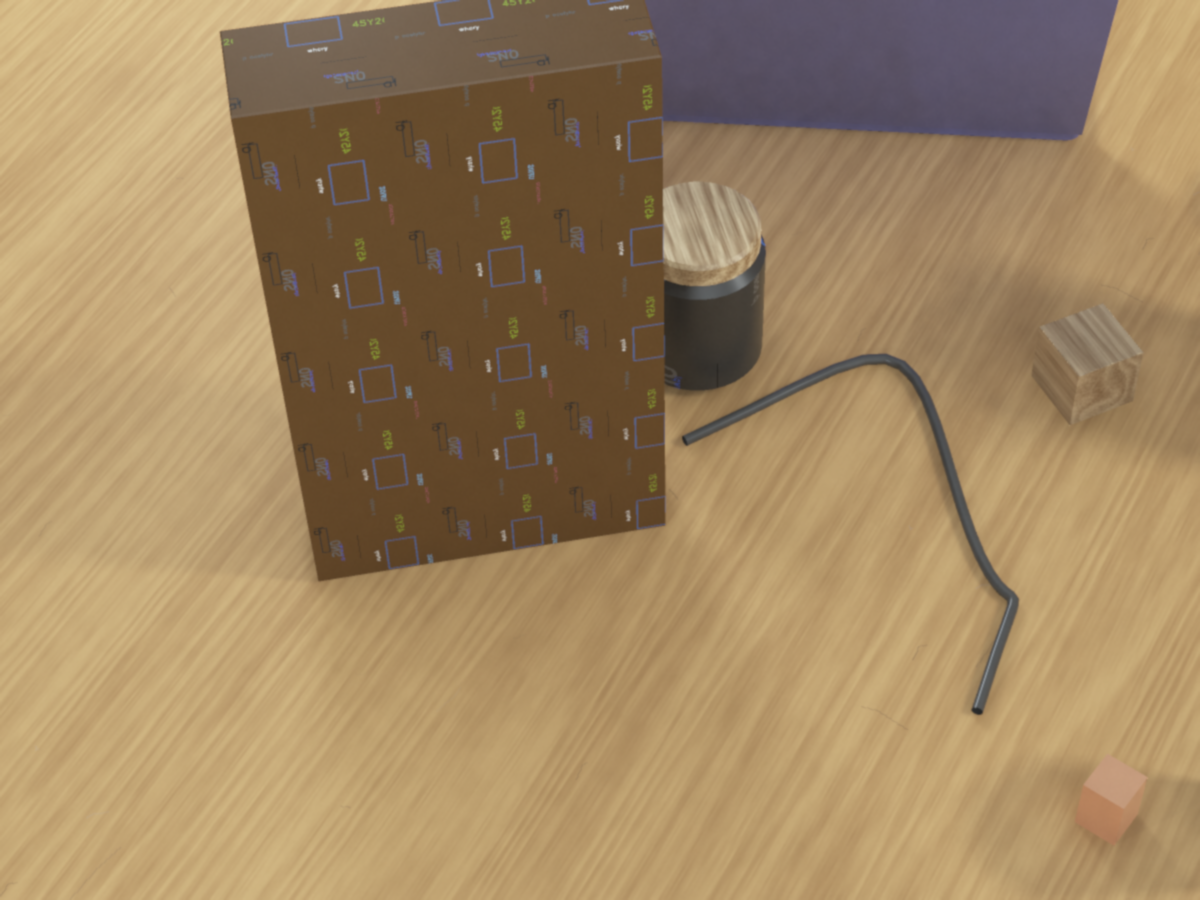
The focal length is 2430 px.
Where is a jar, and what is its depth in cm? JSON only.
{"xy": [711, 285], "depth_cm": 123.6}
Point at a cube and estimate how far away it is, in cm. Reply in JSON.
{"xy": [1086, 363], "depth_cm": 125.1}
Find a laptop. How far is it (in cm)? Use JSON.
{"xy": [884, 64], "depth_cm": 135.1}
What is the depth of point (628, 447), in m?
1.186
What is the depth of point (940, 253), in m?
1.359
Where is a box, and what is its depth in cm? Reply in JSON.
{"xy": [461, 270], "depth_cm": 107.3}
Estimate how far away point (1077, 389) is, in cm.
125.4
